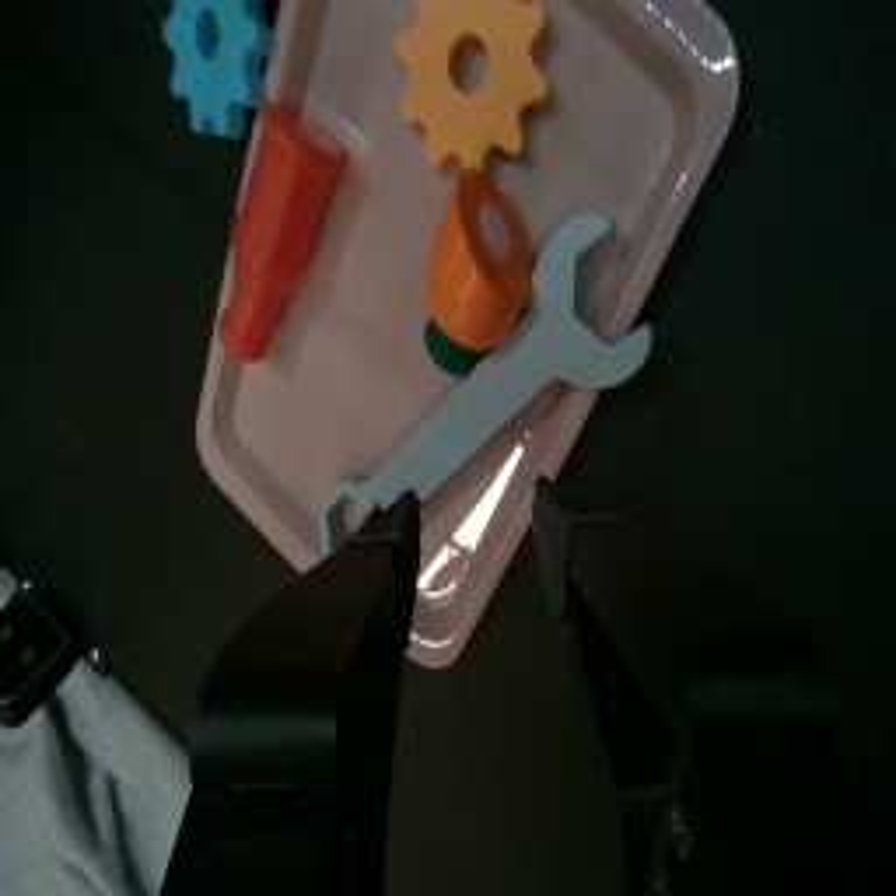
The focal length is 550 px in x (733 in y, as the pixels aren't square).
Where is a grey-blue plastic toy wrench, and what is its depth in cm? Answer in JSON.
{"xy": [488, 393], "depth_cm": 20.7}
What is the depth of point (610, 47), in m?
0.17
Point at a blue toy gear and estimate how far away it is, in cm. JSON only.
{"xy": [218, 43], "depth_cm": 20.5}
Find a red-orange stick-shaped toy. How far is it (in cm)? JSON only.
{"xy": [274, 229], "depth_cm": 20.3}
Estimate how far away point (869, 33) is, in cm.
15.6
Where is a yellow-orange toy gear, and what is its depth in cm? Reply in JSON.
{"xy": [474, 71], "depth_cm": 18.8}
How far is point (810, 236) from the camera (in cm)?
17.3
